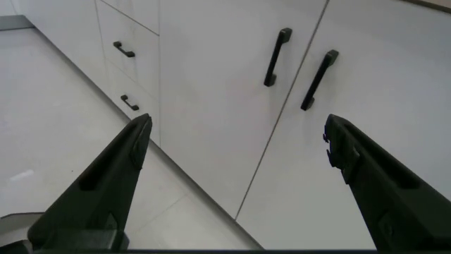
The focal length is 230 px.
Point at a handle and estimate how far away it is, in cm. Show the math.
Position in the image: (331, 56)
Opposite edges: (303, 109), (334, 50)
Size in the image = √((334 - 303)² + (109 - 50)²) = 67 px
Physical size ≈ 9.8 cm
Depth = focal length × physical size / size in the image = 230 × 9.8 / 67 = 33.6 cm
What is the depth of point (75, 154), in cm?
92.1
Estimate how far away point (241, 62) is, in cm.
44.6
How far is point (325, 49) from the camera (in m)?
0.327
